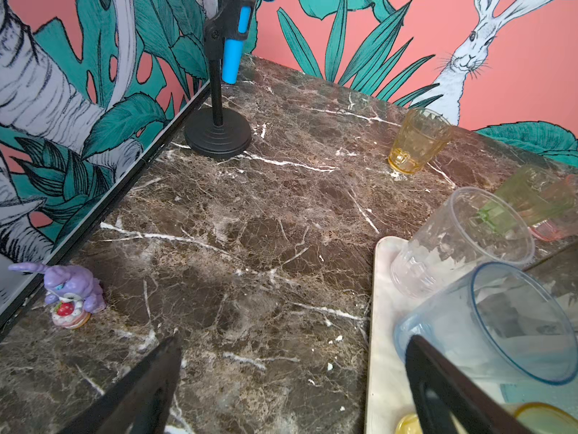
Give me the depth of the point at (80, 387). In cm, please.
About 23.2 cm from the camera.

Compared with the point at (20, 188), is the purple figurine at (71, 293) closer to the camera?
yes

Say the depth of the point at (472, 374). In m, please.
About 0.205 m.

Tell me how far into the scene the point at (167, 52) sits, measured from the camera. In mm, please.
422 mm.

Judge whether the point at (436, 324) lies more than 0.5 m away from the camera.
no

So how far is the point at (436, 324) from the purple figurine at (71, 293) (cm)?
About 33.8 cm.

